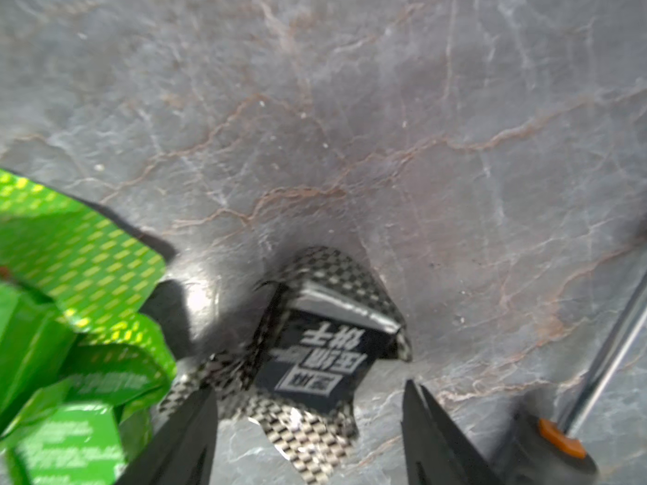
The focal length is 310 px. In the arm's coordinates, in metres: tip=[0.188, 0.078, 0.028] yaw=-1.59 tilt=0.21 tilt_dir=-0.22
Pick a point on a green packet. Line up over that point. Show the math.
Green packet: pixel (18, 311)
Where the gripper would land: (306, 416)
Gap right in the picture ~ -0.073 m
Gap up in the picture ~ 0.036 m
Picture right, in the arm's axes = (cos(yaw), sin(yaw)) = (cos(-1.59), sin(-1.59)) = (-0.019, -1.000)
Picture up, in the arm's axes = (-sin(yaw), cos(yaw)) = (1.000, -0.019)
Move = gap right * picture right + gap up * picture up = -0.073 * (-0.019, -1.000) + 0.036 * (1.000, -0.019) = (0.037, 0.072) m
Target = tip + move = (0.188, 0.078) + (0.037, 0.072) = (0.225, 0.150) m
Length of the move = sqrt(0.037**2 + 0.072**2) = 0.081 m
Lined up before the move (within 0.02 m)? 0.081 >= 0.02, so no
